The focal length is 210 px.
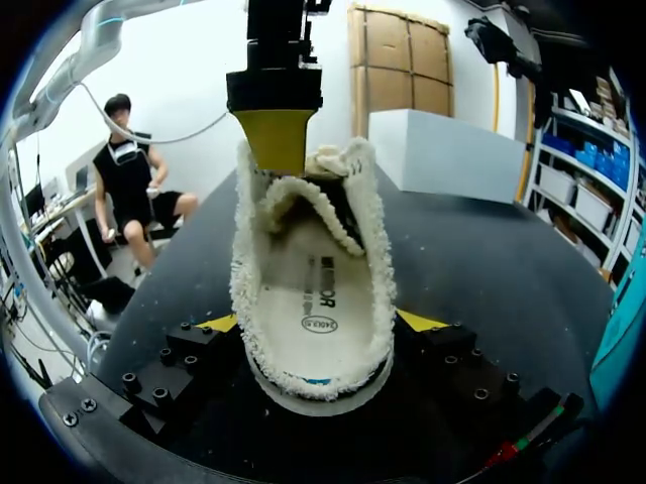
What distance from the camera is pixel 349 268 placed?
0.442ft

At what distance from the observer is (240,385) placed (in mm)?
91

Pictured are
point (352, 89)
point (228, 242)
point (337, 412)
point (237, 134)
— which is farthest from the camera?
point (237, 134)

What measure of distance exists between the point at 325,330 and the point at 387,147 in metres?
0.430

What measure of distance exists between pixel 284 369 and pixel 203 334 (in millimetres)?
36

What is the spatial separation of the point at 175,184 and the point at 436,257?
1.942 metres

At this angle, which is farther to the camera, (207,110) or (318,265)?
(207,110)

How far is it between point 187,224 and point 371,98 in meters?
1.382

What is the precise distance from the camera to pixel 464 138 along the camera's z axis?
28.1cm

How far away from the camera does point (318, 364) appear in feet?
0.247

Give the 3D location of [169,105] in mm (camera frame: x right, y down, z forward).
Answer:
(-1225, -1068, 1115)

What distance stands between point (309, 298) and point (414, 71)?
5.481 ft

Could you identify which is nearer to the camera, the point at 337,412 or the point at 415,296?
the point at 337,412

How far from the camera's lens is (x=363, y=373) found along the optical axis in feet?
0.201

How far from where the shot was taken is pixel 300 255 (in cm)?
14.2

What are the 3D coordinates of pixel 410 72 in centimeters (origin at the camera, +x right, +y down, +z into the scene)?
(61.2, -116.8, 105.7)

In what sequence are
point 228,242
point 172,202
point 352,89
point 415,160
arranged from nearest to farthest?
point 228,242
point 415,160
point 172,202
point 352,89

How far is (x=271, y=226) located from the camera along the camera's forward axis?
0.447 feet

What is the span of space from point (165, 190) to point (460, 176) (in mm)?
2040

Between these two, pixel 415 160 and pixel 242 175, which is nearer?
pixel 242 175

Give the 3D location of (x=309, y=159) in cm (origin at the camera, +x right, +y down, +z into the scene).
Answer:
(-1.2, -7.4, 19.0)

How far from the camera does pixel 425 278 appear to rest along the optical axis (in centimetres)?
16.3

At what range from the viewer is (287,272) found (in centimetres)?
12.8
